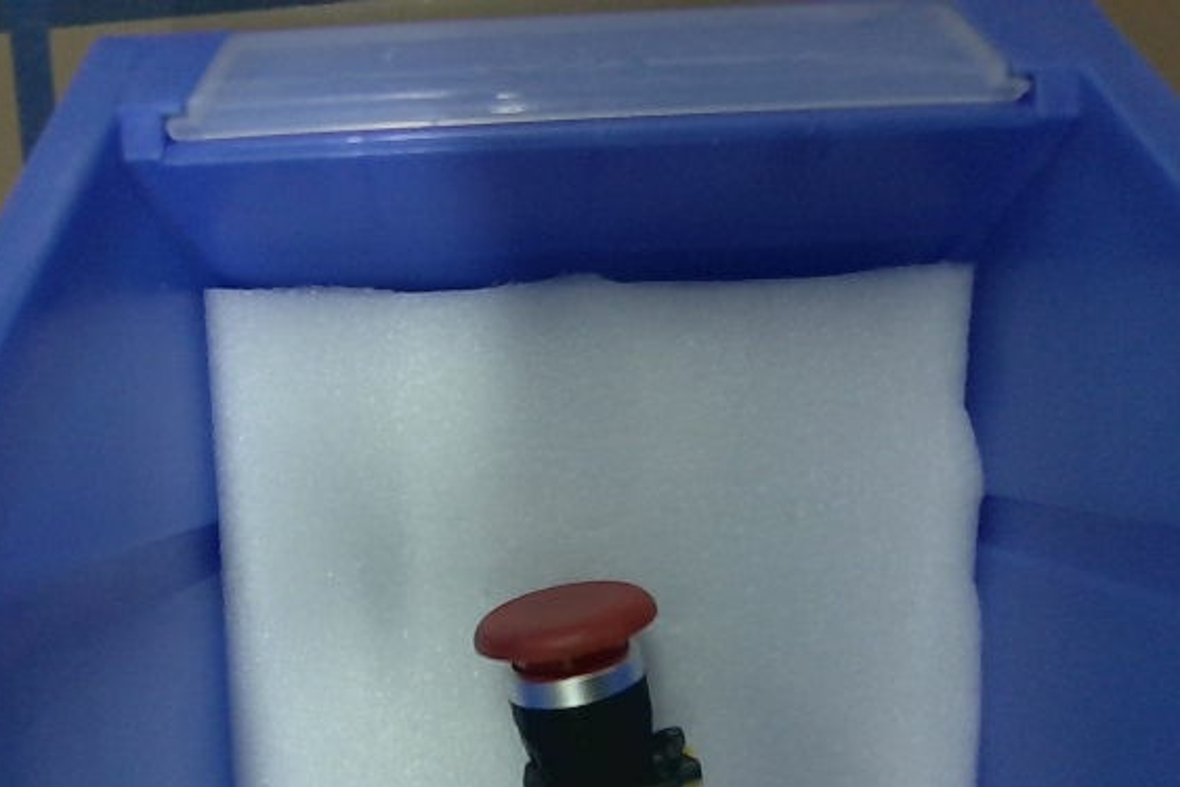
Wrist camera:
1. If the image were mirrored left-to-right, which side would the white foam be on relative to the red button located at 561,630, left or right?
left
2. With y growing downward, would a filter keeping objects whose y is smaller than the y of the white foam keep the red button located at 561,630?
no
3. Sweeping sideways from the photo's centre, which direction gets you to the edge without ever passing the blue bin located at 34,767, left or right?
right
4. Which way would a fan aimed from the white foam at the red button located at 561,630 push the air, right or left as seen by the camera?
left
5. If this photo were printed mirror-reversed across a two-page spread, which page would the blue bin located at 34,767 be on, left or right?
right
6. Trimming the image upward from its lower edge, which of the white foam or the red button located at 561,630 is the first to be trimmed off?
the red button
